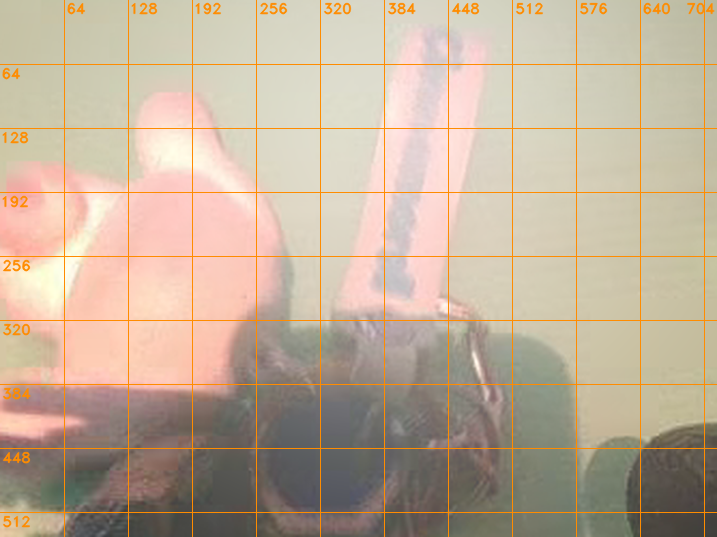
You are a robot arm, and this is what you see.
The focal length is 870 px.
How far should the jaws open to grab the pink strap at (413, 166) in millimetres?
12
